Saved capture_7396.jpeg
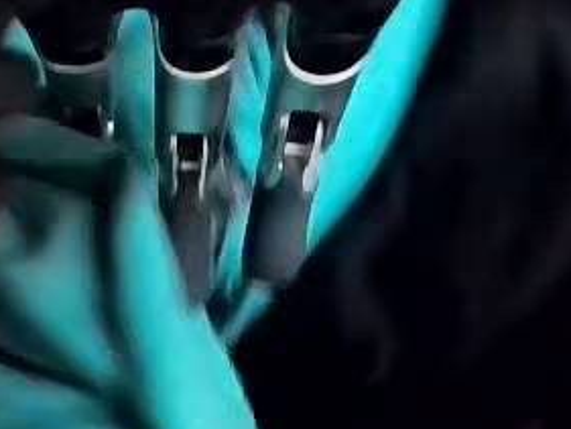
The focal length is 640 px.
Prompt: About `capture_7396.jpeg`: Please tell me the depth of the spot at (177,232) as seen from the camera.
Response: about 0.120 meters

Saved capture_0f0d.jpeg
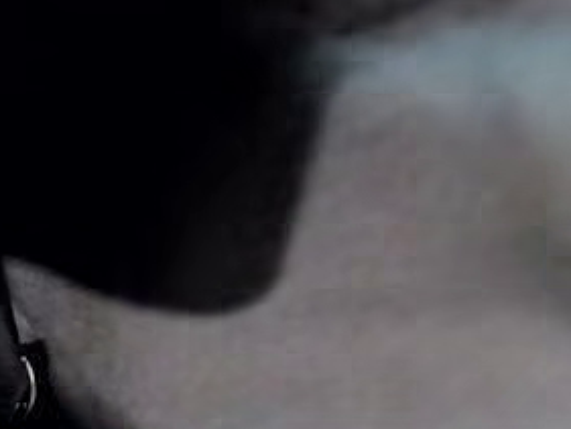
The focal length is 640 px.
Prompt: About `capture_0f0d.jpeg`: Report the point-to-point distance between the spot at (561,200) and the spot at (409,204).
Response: about 0.016 meters

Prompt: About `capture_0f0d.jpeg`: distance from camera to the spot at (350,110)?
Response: about 0.077 meters

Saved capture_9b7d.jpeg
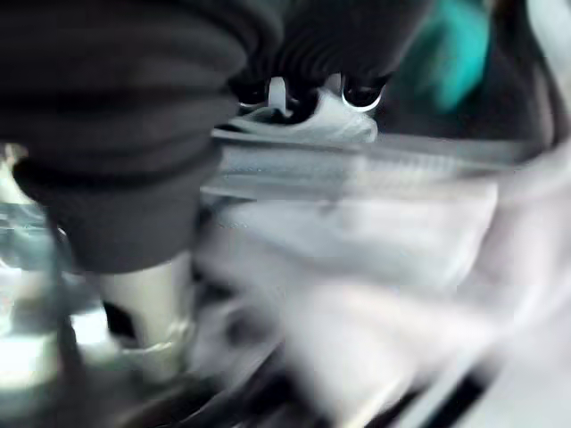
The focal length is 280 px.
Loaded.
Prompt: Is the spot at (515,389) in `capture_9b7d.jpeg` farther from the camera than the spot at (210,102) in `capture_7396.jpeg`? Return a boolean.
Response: false

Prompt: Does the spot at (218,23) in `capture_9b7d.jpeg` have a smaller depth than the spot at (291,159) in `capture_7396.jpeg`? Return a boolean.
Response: true

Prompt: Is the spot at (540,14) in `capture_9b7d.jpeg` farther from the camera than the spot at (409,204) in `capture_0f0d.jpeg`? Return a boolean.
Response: true

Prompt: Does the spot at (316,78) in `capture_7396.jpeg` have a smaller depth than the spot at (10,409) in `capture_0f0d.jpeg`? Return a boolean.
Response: false

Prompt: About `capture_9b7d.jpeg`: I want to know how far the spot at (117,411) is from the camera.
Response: about 0.109 meters

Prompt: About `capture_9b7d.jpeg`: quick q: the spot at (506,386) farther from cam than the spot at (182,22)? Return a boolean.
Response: true

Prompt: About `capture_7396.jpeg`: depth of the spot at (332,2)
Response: about 0.109 meters

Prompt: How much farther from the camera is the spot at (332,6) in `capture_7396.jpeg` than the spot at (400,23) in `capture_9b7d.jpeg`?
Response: 0.032 meters

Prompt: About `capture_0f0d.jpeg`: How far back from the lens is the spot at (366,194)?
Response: about 0.077 meters

